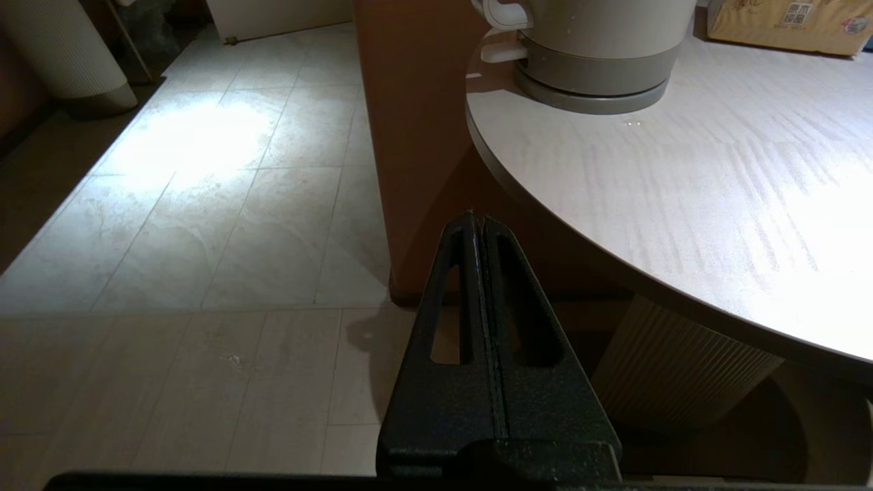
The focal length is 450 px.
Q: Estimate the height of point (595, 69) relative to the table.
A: 36 millimetres
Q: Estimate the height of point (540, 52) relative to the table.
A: 40 millimetres
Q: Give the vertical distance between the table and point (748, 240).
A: 0 millimetres
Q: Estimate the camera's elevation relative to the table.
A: 205 millimetres
